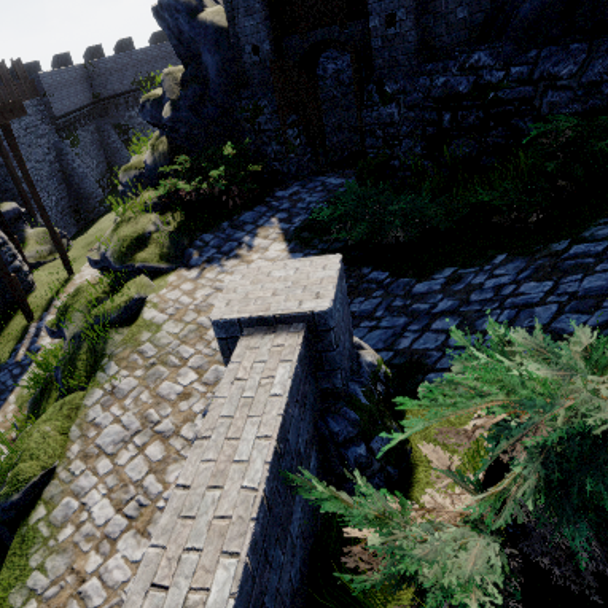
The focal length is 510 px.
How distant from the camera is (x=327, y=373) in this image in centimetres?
411

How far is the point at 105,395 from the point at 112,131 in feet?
124

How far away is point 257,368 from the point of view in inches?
137

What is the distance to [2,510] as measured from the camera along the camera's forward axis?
644 cm

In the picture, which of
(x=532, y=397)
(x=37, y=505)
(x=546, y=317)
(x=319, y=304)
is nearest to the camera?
(x=532, y=397)

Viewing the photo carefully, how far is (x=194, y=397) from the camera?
739cm

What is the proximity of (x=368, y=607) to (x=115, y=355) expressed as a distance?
6.67 m

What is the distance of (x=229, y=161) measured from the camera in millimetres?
12552

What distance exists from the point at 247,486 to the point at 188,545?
0.42 m

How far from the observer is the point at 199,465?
2.72 m

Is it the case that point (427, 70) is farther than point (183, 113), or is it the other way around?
point (183, 113)

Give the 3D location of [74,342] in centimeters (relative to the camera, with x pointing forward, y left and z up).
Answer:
(946, 448, -77)

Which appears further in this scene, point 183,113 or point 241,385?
point 183,113

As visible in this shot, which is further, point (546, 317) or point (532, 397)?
point (546, 317)

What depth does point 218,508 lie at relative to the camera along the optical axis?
243 centimetres

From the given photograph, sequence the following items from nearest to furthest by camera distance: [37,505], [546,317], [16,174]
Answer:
[546,317] → [37,505] → [16,174]

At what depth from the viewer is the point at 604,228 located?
19.4ft

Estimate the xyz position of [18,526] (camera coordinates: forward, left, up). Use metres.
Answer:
(6.34, 3.88, -3.02)

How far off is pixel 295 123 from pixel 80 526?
10141 mm

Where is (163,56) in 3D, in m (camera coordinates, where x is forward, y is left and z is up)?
(42.91, 11.77, 20.14)

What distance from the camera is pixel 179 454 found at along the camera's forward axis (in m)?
6.63

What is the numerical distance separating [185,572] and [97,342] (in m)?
7.59

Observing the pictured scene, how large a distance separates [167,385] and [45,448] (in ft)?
6.55
